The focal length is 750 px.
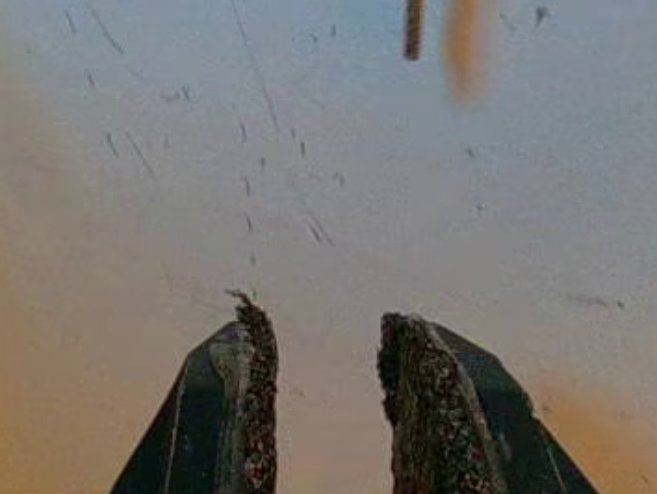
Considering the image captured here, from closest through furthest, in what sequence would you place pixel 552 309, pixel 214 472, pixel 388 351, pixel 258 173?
pixel 214 472 → pixel 388 351 → pixel 552 309 → pixel 258 173

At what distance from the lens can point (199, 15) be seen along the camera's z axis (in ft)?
0.541

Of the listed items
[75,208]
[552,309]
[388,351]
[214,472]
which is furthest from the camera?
[75,208]

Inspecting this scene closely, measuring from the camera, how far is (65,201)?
0.250 m

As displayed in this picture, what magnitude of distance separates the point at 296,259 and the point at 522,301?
61 mm

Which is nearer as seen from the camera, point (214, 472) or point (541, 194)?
point (214, 472)

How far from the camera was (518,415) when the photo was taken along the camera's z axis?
88mm

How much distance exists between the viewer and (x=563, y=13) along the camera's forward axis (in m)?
0.123

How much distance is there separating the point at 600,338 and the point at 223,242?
10.3 cm

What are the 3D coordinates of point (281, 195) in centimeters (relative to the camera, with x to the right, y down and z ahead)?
(-1.2, -1.3, 18.5)

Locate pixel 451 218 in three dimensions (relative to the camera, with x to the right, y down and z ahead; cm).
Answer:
(2.5, -0.6, 15.8)

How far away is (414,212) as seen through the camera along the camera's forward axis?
16.3 cm

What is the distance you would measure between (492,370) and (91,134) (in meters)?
0.161

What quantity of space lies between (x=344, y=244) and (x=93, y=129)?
88mm

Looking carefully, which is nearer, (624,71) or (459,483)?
(459,483)

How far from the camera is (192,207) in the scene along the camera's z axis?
0.686 feet

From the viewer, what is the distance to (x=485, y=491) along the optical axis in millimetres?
78

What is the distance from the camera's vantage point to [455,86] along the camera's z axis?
140 mm

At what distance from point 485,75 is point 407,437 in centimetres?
6.7

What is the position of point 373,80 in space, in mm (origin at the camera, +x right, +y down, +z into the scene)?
(9, -33, 150)

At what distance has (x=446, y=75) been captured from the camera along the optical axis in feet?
0.459

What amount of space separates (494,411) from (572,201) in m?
0.065

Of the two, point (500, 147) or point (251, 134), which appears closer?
point (500, 147)
